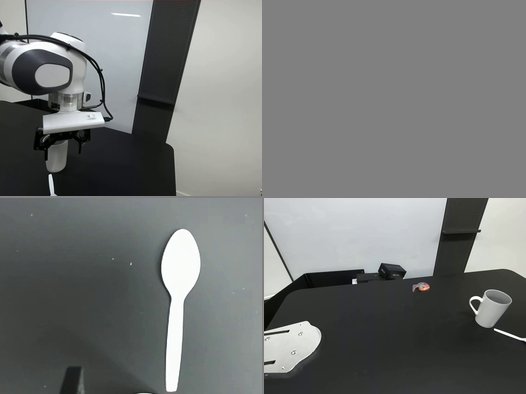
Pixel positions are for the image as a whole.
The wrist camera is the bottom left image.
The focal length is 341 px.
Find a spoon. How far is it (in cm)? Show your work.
Location: (179, 271)
Opposite edges: (180, 229), (180, 368)
Apparent size = 368 - 229 = 139 px
True size: about 12.2 cm
Depth = focal length * true size / apparent size = 341 * 12.2 / 139 = 29.9 cm
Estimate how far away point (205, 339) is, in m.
0.307
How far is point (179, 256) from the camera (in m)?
0.278
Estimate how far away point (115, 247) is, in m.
0.275
